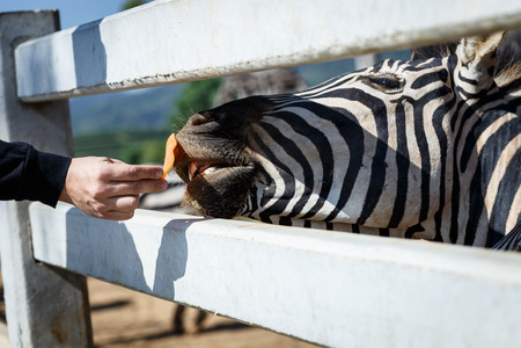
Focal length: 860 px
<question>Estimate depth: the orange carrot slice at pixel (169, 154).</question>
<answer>approximately 1.25m</answer>
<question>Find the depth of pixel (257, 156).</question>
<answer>approximately 1.32m</answer>
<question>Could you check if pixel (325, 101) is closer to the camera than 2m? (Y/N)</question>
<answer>Y</answer>
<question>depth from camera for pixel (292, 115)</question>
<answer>approximately 1.35m</answer>
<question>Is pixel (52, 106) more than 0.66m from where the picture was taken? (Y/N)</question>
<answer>Y</answer>
